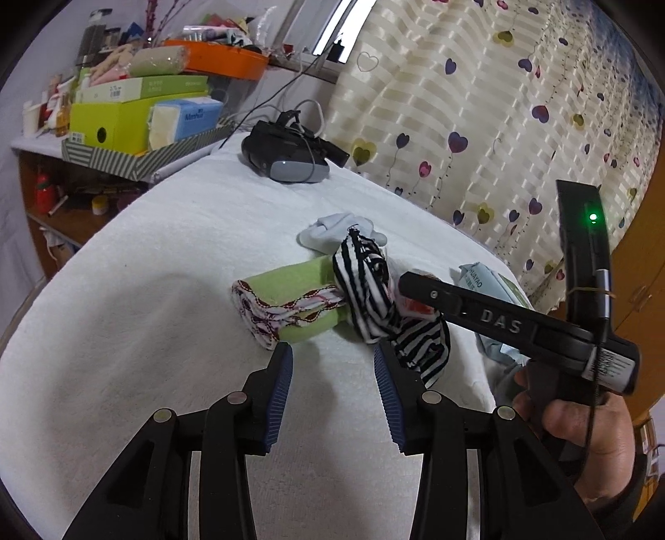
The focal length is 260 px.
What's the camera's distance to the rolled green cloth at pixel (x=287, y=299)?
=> 0.162 metres
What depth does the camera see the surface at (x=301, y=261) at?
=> 0.249 metres
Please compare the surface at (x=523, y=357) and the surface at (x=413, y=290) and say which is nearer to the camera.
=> The surface at (x=413, y=290)
